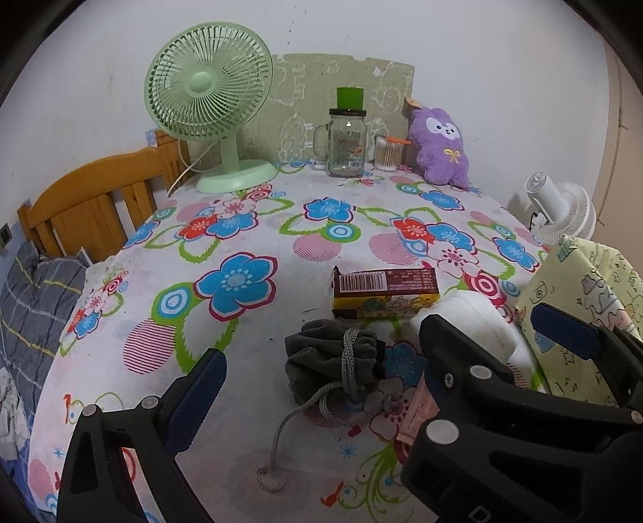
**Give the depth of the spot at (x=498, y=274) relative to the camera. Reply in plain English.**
The camera is 24.3 centimeters from the spot at (x=498, y=274).

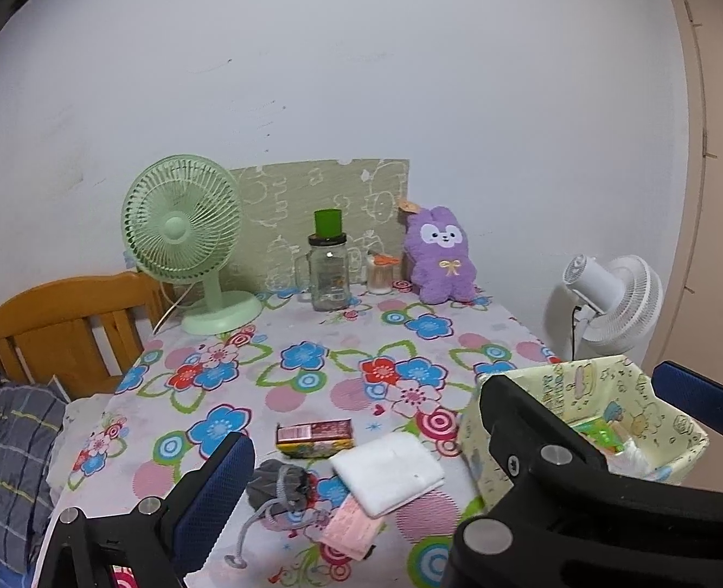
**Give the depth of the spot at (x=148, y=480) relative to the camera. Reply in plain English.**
The camera is 26.9 centimeters from the spot at (x=148, y=480).

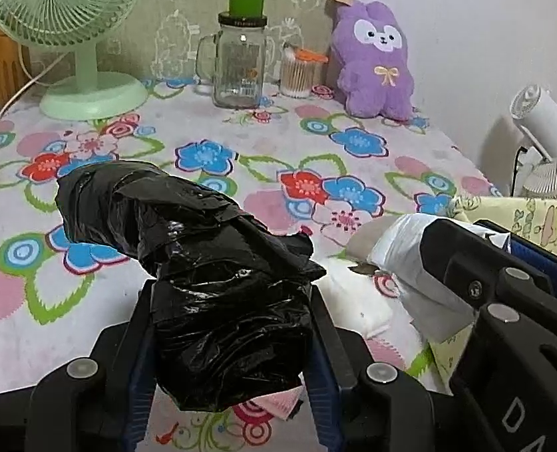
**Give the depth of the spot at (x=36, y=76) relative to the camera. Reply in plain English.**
The camera is 60.8 centimeters from the spot at (x=36, y=76).

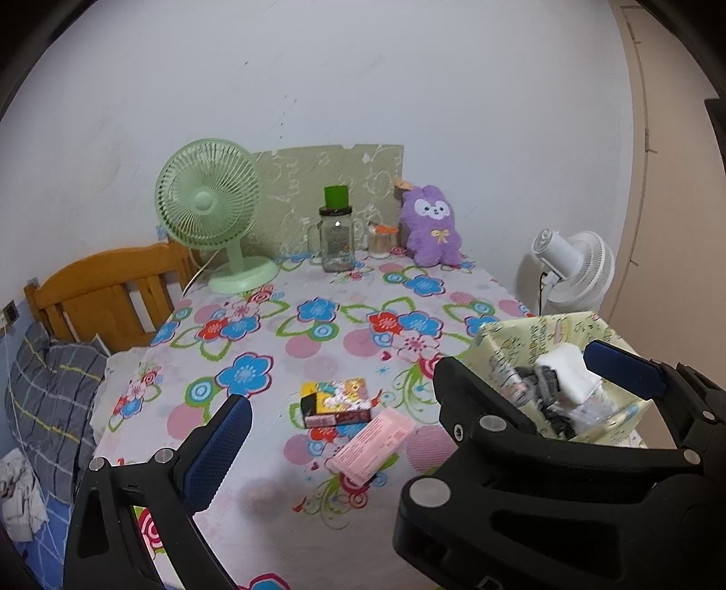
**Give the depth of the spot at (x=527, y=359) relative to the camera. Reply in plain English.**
The camera is 29.2 centimeters from the spot at (x=527, y=359).

